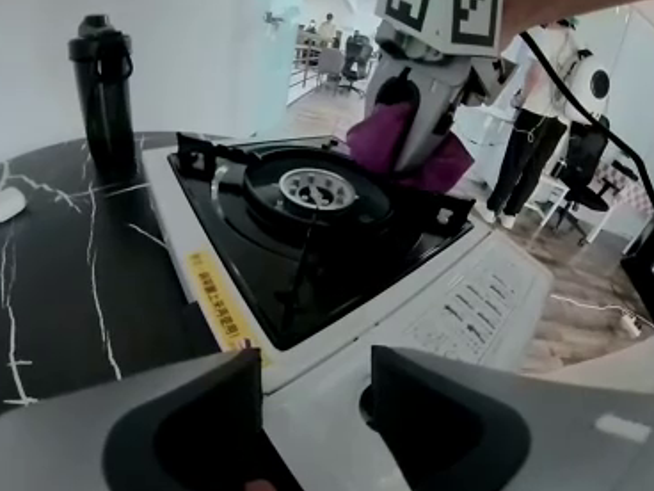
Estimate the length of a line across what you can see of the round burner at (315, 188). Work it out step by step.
Real size ≈ 6.8 cm
Edges: (279, 184), (356, 194)
Size in pixels = √((356 - 279)² + (194 - 184)²) = 78 px
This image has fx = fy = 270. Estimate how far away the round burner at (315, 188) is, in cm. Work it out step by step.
Depth = focal length × real size / size in pixels = 270 × 6.8 / 78 = 23.5 cm
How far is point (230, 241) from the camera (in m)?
0.163
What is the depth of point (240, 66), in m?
1.495
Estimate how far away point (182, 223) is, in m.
0.166
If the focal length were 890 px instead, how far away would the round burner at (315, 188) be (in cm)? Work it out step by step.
Depth = focal length × real size / size in pixels = 890 × 6.8 / 78 = 77.6 cm
